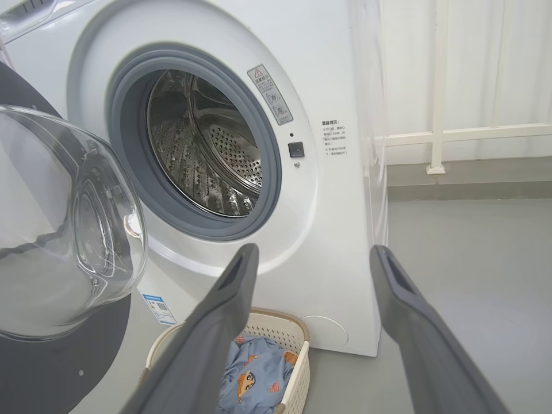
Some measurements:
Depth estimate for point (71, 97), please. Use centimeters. Around 49.4 cm
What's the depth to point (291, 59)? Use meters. Around 0.328 m
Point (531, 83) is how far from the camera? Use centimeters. Around 83.7 cm
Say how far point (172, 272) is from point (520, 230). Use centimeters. Around 99.7 cm
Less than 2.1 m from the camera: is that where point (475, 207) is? Yes
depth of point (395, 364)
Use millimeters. Around 532 mm
